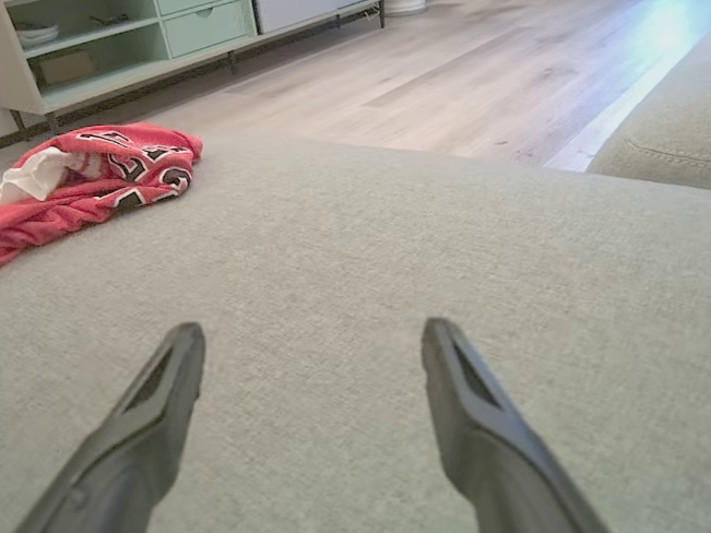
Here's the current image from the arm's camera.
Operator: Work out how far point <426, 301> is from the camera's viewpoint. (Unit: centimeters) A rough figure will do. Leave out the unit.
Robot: 25
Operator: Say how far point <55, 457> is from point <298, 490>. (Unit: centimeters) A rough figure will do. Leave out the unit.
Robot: 11
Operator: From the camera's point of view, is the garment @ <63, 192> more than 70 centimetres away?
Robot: No.
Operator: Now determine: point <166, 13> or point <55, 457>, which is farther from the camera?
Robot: point <166, 13>
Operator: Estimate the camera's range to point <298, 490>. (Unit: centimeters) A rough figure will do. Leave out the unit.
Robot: 18
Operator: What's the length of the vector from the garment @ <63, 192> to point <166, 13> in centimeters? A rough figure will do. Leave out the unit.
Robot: 192
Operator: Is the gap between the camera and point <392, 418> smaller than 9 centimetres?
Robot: No.
